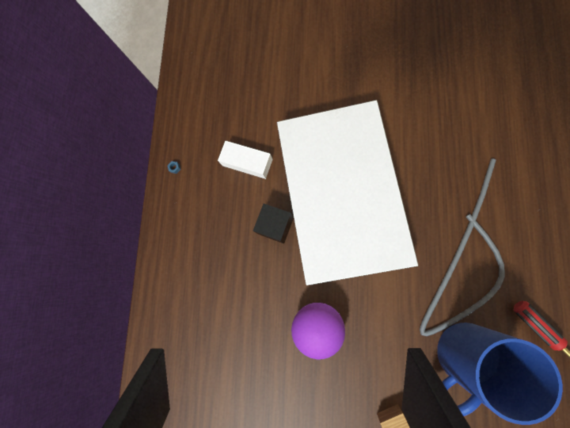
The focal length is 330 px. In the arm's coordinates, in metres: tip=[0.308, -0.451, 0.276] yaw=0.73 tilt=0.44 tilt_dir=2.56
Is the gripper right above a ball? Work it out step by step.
Ball: at (318, 330)
Going straight down, the gripper lands at: (317, 299)
Gap right in the picture ≈ 0.002 m
Gap up in the picture ≈ -0.031 m
Picture right, in the arm's axes = (cos(yaw), sin(yaw)) = (cos(0.73), sin(0.73)) = (0.745, 0.667)
Picture up, in the arm's axes = (-sin(yaw), cos(yaw)) = (-0.667, 0.745)
Move = gap right · picture right + gap up · picture up = 0.002 · (0.745, 0.667) + (-0.031) · (-0.667, 0.745) = (0.022, -0.022) m
Target = tip + move = (0.308, -0.451) + (0.022, -0.022) = (0.330, -0.473) m
Length of the move = √(0.022² + (-0.022)²) = 0.031 m
Lined up (within 0.02 m)? 0.031 ≥ 0.02, so no
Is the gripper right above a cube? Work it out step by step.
Cube: at (393, 418)
Going straight down, the gripper lands at: (317, 299)
Gap right in the picture ≈ 0.085 m
Gap up in the picture ≈ -0.133 m
Picture right, in the arm's axes = (cos(yaw), sin(yaw)) = (cos(0.73), sin(0.73)) = (0.745, 0.667)
Picture up, in the arm's axes = (-sin(yaw), cos(yaw)) = (-0.667, 0.745)
Move = gap right · picture right + gap up · picture up = 0.085 · (0.745, 0.667) + (-0.133) · (-0.667, 0.745) = (0.152, -0.042) m
Target = tip + move = (0.308, -0.451) + (0.152, -0.042) = (0.460, -0.493) m
Length of the move = √(0.152² + (-0.042)²) = 0.158 m
Lined up (within 0.02 m)? 0.158 ≥ 0.02, so no
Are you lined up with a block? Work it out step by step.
Block: at (273, 223)
Going straight down, the gripper lands at: (317, 299)
Gap right in the picture ≈ -0.056 m
Gap up in the picture ≈ 0.100 m
Picture right, in the arm's axes = (cos(yaw), sin(yaw)) = (cos(0.73), sin(0.73)) = (0.745, 0.667)
Picture up, in the arm's axes = (-sin(yaw), cos(yaw)) = (-0.667, 0.745)
Move = gap right · picture right + gap up · picture up = -0.056 · (0.745, 0.667) + 0.100 · (-0.667, 0.745) = (-0.108, 0.037) m
Target = tip + move = (0.308, -0.451) + (-0.108, 0.037) = (0.200, -0.414) m
Length of the move = √((-0.108)² + 0.037²) = 0.114 m
Lined up (within 0.02 m)? 0.114 ≥ 0.02, so no
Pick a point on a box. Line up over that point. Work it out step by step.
Box: at (344, 194)
Going straight down, the gripper lands at: (317, 299)
Gap right in the picture ≈ 0.039 m
Gap up in the picture ≈ 0.133 m
Picture right, in the arm's axes = (cos(yaw), sin(yaw)) = (cos(0.73), sin(0.73)) = (0.745, 0.667)
Picture up, in the arm's axes = (-sin(yaw), cos(yaw)) = (-0.667, 0.745)
Move = gap right · picture right + gap up · picture up = 0.039 · (0.745, 0.667) + 0.133 · (-0.667, 0.745) = (-0.060, 0.125) m
Target = tip + move = (0.308, -0.451) + (-0.060, 0.125) = (0.248, -0.326) m
Length of the move = √((-0.060)² + 0.125²) = 0.139 m
Already lined up (within 0.02 m)? 0.139 ≥ 0.02, so no
